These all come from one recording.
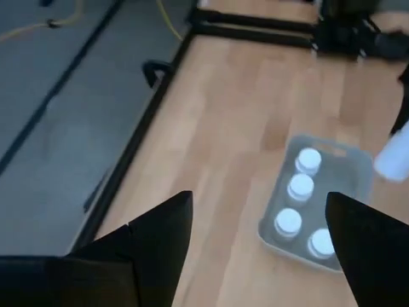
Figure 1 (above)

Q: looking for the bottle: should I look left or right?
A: right
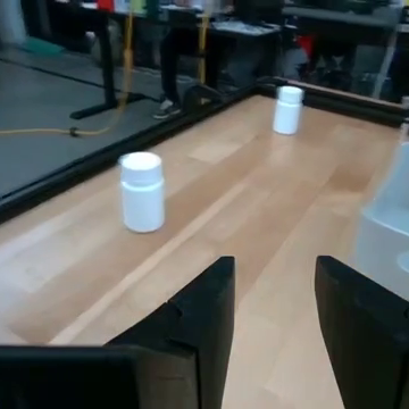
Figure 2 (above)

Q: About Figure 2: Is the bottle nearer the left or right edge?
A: left
